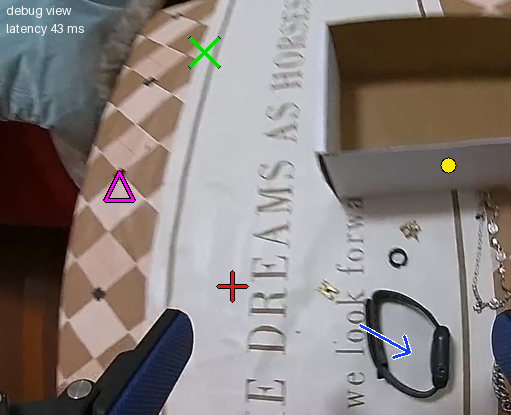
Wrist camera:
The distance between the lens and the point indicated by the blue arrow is 0.212m.
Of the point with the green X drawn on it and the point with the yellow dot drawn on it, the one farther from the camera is the point with the green X drawn on it.
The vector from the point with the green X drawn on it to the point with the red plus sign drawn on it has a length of 0.267m.
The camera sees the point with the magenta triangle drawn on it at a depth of 0.355m.
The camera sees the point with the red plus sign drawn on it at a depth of 0.274m.
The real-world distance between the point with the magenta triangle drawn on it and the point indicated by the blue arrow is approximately 0.302m.
